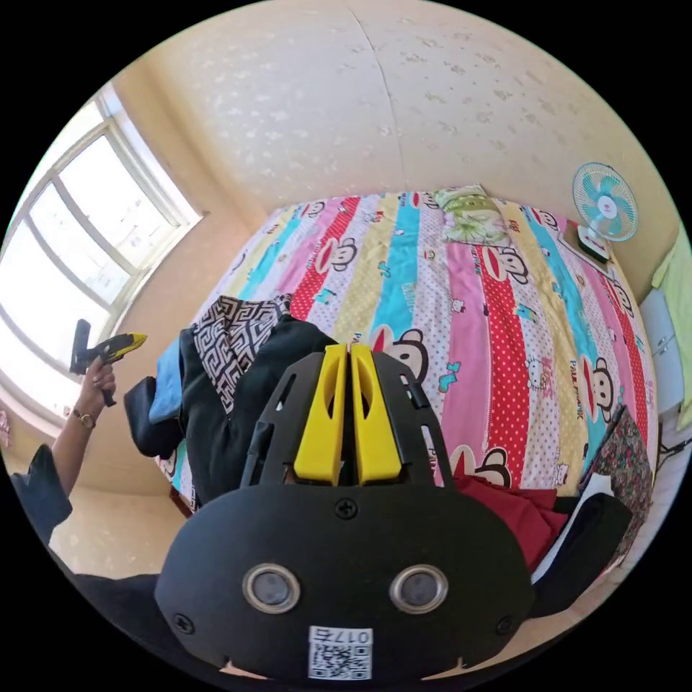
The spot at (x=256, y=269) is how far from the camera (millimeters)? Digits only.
900
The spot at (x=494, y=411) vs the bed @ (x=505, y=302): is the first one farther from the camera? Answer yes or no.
No
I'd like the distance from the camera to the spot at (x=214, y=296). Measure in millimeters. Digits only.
907
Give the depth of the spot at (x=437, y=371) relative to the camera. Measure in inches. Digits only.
18.6
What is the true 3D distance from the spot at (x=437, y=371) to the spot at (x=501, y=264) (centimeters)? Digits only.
49.1
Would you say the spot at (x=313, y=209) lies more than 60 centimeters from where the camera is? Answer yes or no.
Yes
